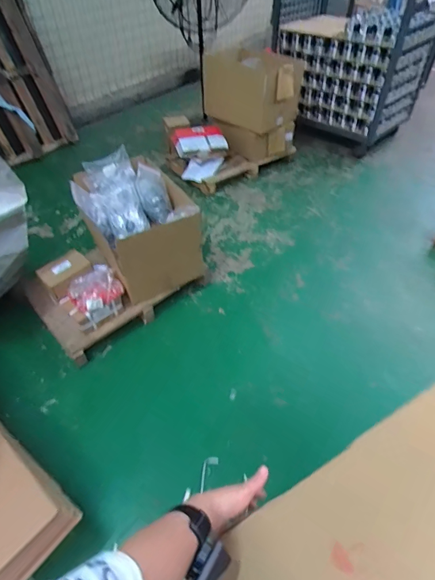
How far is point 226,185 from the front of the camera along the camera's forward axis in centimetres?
252.1

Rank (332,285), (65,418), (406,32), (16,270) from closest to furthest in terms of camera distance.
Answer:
(65,418) < (16,270) < (332,285) < (406,32)

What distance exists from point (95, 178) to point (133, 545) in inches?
63.29

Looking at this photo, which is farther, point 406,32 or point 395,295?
point 406,32

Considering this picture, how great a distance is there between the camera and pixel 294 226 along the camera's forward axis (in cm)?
223.1

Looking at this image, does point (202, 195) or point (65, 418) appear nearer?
point (65, 418)

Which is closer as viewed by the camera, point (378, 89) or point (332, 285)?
point (332, 285)

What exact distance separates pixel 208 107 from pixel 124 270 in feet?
5.290

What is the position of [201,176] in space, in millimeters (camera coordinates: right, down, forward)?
(-104, -746, 2401)

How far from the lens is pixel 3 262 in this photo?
61.71 inches

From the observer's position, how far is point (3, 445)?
3.986 feet

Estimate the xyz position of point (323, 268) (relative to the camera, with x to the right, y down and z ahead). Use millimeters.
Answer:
(573, -113, 1963)

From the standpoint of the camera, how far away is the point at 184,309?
5.845 feet

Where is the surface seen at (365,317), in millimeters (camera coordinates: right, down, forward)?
(710, 131, 1745)

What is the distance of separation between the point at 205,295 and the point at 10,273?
90.6cm

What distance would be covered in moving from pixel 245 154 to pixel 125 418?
2028 millimetres

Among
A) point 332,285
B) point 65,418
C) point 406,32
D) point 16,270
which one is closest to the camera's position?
point 65,418

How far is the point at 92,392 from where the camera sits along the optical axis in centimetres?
157.5

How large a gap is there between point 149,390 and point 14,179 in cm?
100.1

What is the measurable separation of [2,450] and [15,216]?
33.90 inches

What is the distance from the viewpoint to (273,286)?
6.184ft

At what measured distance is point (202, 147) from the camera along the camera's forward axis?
2.400 m

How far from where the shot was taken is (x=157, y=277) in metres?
1.689
